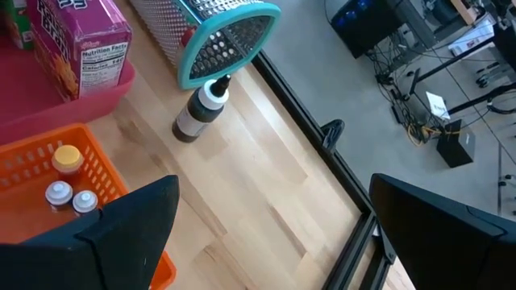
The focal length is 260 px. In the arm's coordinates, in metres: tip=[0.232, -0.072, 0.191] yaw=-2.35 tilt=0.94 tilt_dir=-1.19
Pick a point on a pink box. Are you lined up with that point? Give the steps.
Pink box: pixel (81, 48)
Spot straight below the gripper: (170, 240)
Error right in the picture ≈ -0.105 m
Error up in the picture ≈ 0.110 m
Picture right, in the arm's axes = (cos(yaw), sin(yaw)) = (cos(-2.35), sin(-2.35)) = (-0.703, -0.711)
Picture up, in the arm's axes = (-sin(yaw), cos(yaw)) = (0.711, -0.703)
Move = error right * picture right + error up * picture up = -0.105 * (-0.703, -0.711) + 0.110 * (0.711, -0.703) = (0.152, -0.003) m
Target = tip + move = (0.232, -0.072) + (0.152, -0.003) = (0.384, -0.075) m
Length of the move = sqrt(0.152^2 + (-0.003)^2) = 0.152 m
Lined up (within 0.02 m)? 0.152 >= 0.02, so no
